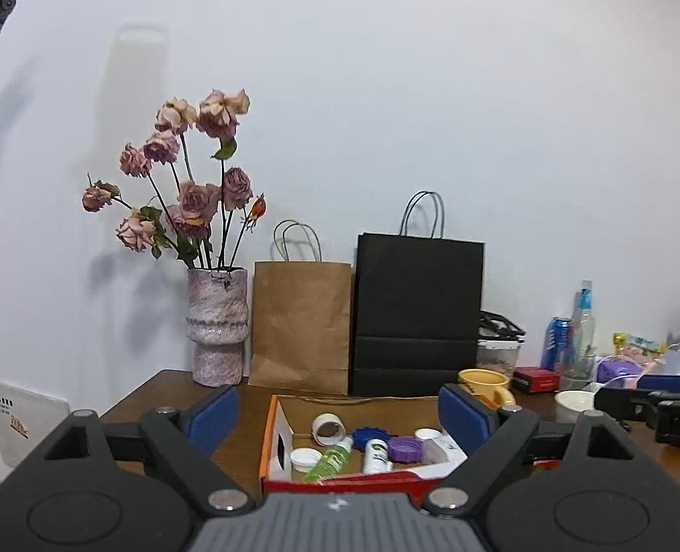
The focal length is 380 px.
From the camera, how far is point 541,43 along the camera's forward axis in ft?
2.687

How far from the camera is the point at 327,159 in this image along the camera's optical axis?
816 millimetres

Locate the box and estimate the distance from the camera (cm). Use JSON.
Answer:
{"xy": [269, 435], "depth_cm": 39.3}

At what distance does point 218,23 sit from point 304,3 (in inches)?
9.00

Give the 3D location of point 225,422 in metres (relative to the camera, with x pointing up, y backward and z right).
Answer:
(-0.052, -0.123, -0.041)

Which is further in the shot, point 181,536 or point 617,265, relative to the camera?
point 617,265

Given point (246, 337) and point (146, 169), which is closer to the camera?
point (146, 169)

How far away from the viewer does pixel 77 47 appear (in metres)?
0.769

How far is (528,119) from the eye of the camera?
82.6 centimetres

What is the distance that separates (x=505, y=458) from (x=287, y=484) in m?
0.284

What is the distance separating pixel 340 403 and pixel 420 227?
1.496ft

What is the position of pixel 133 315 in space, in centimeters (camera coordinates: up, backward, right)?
(-9.0, -81.7, -50.2)

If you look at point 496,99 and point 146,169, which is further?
point 496,99

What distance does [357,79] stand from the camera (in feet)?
2.657

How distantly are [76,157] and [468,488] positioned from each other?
109.3 centimetres

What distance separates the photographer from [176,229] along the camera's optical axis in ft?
2.029

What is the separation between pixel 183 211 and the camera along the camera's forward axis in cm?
59.9

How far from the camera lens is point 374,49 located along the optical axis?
0.808m
